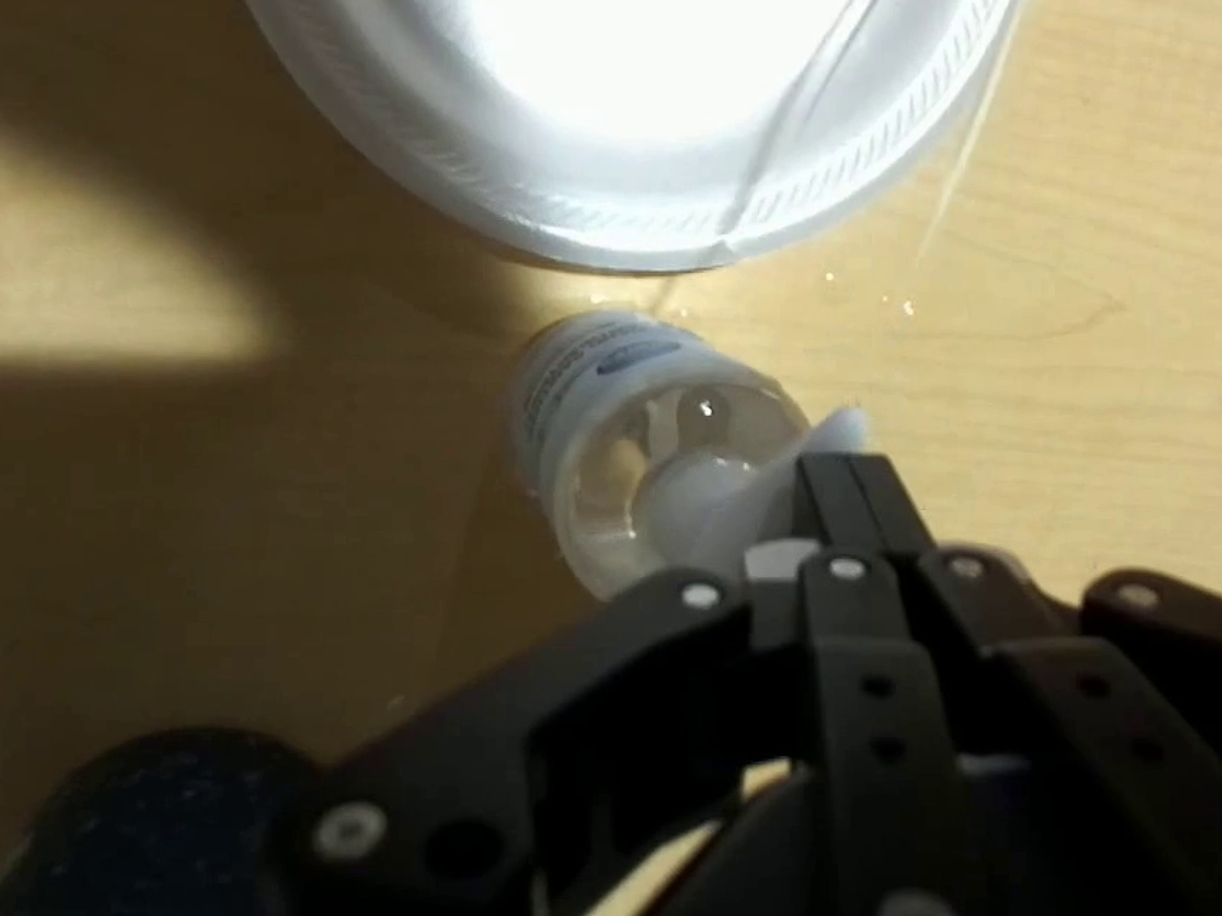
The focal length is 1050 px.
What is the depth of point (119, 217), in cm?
26.5
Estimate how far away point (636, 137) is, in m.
0.286
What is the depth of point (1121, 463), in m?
0.354
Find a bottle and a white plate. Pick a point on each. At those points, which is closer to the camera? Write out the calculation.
Bottle: pixel (659, 432), depth: about 21.6 cm
White plate: pixel (633, 67), depth: about 28.5 cm
Depths: 21.6 < 28.5
Answer: bottle
